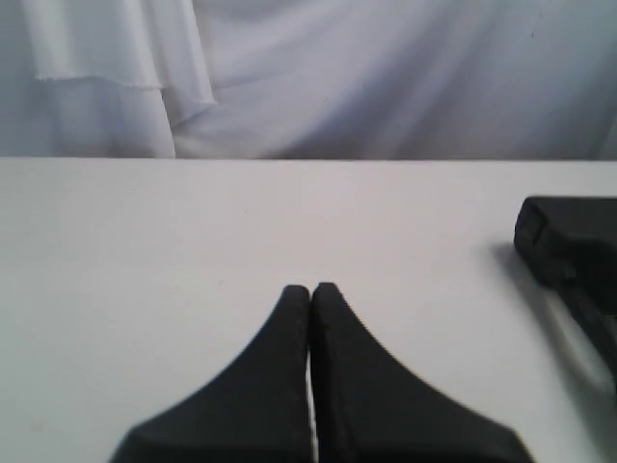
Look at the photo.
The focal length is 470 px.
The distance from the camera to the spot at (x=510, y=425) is 0.314 m.
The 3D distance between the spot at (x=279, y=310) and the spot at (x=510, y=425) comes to 0.282 m.
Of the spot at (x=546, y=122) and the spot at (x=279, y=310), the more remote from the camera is the spot at (x=546, y=122).
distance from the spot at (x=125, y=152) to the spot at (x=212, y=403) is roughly 0.888 m
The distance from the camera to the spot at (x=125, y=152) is 0.882 m.
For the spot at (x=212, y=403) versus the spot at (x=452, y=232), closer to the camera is the spot at (x=212, y=403).
